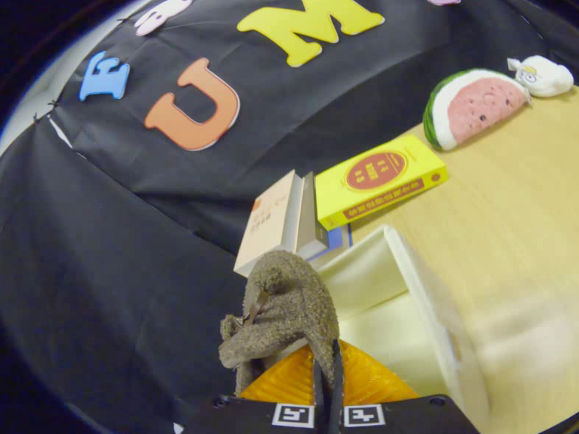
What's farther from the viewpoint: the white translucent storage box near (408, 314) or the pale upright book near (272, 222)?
The pale upright book.
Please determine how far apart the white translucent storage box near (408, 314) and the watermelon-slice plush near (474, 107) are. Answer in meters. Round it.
About 0.48 m.
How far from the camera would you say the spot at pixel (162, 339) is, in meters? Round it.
About 0.69 m.
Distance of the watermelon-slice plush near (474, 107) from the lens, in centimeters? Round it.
About 32 cm.
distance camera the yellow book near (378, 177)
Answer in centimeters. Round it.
About 45 cm.
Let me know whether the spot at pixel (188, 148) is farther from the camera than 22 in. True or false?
True.
